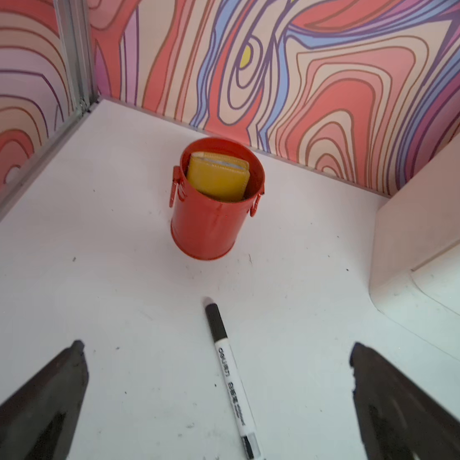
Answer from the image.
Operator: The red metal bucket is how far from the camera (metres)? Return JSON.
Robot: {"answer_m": 0.31}
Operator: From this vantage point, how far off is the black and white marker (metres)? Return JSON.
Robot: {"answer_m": 0.26}
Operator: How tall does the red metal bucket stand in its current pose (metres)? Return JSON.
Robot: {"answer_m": 0.10}
